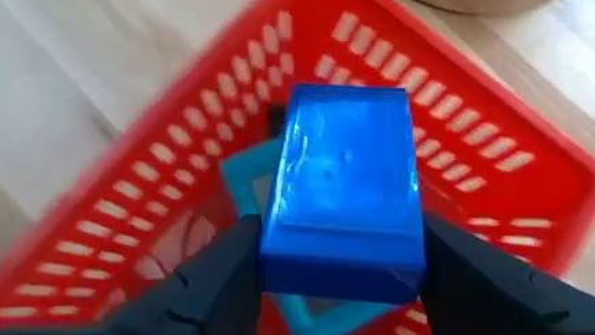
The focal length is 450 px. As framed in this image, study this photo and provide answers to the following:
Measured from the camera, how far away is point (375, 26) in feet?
0.439

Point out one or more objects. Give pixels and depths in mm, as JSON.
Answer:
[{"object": "red tray", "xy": [502, 160], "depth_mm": 139}]

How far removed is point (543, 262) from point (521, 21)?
0.123m

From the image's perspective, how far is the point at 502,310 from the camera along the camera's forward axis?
6.8 centimetres

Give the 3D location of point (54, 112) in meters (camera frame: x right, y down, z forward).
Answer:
(-0.092, -0.021, 0.170)

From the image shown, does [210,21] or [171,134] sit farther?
[210,21]

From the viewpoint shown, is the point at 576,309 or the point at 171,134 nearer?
the point at 576,309

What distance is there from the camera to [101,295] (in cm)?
15.0

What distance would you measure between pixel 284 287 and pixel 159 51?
0.397 feet

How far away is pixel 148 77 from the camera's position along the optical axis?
6.93 inches

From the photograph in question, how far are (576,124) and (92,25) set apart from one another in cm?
20.5

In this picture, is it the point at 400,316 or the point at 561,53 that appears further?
the point at 561,53

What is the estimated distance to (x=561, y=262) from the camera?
11.7cm

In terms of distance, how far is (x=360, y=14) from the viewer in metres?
0.134

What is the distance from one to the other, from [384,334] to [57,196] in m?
0.128

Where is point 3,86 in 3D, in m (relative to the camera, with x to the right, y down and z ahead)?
(-0.112, -0.031, 0.170)

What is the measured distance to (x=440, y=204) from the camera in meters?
0.169

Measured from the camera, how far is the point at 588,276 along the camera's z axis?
17.7cm
